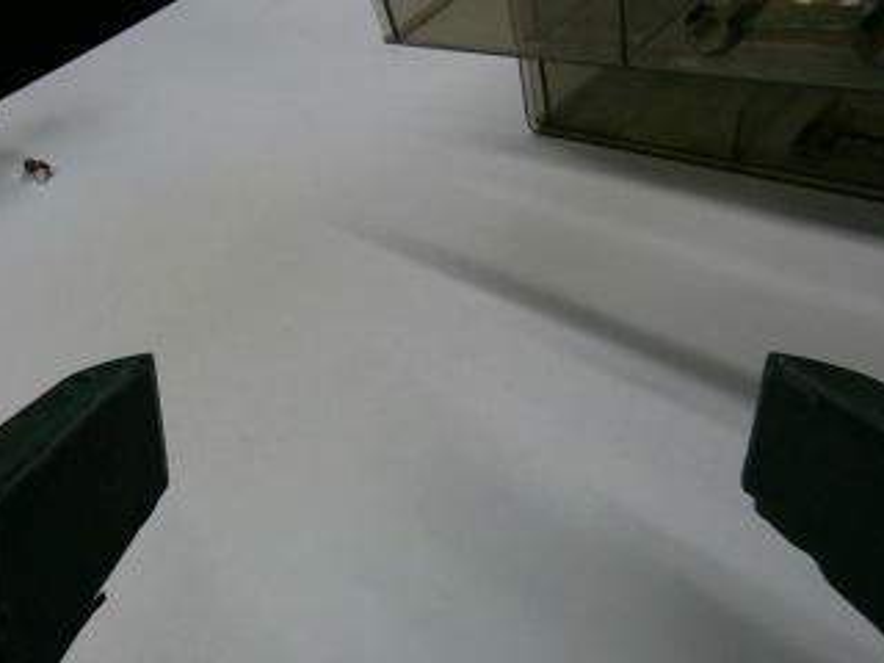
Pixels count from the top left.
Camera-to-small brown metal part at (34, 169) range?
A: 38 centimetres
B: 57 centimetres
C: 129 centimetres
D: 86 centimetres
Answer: A
